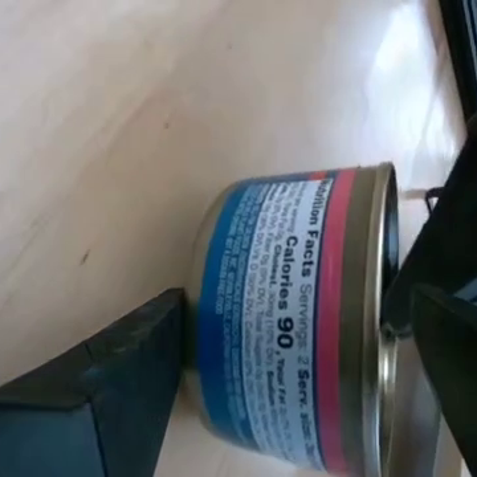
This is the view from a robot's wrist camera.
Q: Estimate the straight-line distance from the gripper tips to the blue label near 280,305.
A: 1.1 cm
